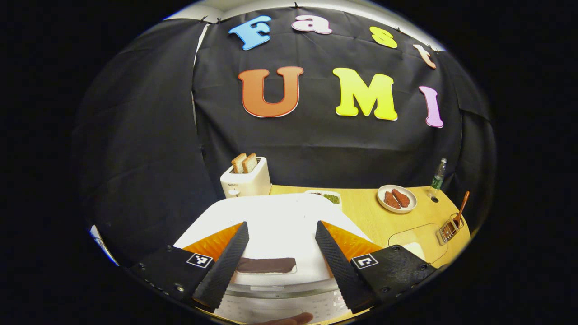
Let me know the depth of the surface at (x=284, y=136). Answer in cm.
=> ~62.0 cm
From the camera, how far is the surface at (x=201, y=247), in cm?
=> ~8.1 cm
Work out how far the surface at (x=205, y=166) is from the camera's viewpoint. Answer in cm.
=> ~65.4 cm
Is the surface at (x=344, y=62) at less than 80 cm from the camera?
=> yes
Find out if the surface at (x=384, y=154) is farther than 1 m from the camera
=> no
